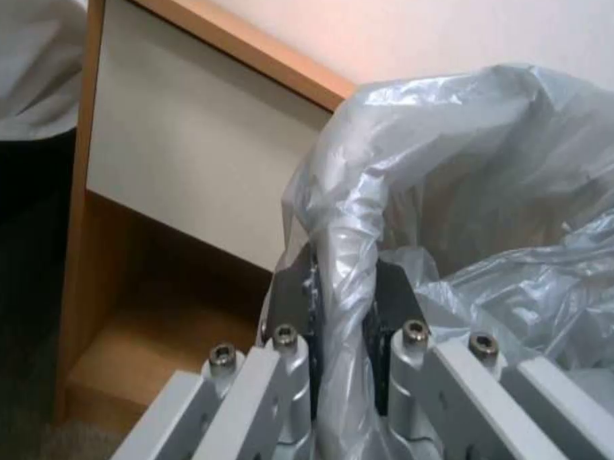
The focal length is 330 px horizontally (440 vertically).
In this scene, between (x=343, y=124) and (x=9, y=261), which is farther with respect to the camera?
(x=9, y=261)

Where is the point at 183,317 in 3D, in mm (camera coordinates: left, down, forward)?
(215, 115, 570)

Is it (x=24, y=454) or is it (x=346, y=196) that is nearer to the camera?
(x=346, y=196)

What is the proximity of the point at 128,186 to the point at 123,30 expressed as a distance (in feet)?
0.371

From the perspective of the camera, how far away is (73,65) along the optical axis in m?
0.393

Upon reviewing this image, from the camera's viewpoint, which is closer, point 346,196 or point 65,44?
point 346,196

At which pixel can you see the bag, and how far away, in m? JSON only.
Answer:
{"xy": [457, 192], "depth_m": 0.167}

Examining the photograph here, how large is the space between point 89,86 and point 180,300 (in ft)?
1.135

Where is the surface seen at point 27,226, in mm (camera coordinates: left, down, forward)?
(418, -4, 486)

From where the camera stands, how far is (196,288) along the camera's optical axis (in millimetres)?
632

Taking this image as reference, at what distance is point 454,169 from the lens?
6.00 inches

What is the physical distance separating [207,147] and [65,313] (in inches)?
9.44

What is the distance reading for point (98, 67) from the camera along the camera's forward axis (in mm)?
308

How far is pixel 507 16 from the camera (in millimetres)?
599

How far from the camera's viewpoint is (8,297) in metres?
0.476

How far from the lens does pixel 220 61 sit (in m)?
0.311

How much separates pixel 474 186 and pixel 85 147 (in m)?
0.351

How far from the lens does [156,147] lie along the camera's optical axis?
0.333m
